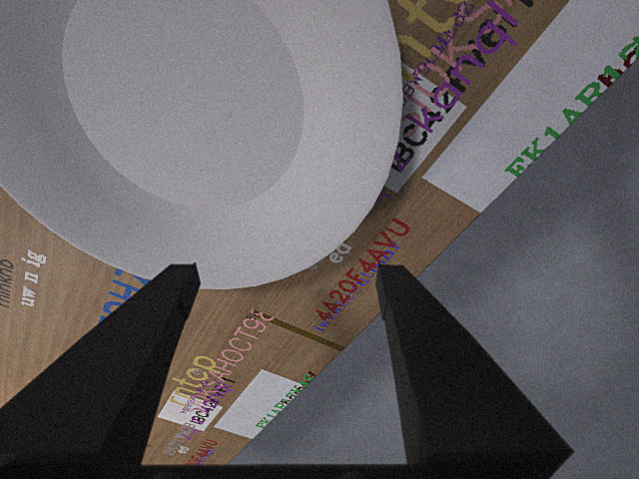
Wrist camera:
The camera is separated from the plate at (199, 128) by 6.9 inches.
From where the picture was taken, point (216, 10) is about 5.8 inches away.
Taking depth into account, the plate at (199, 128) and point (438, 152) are 4.6 inches apart.
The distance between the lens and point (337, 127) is 6.5 inches.
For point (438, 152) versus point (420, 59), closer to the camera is point (420, 59).
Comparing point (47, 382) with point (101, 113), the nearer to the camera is point (47, 382).
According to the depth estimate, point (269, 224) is 7.8 inches from the camera.
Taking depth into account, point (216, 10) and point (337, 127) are 2.6 inches apart.
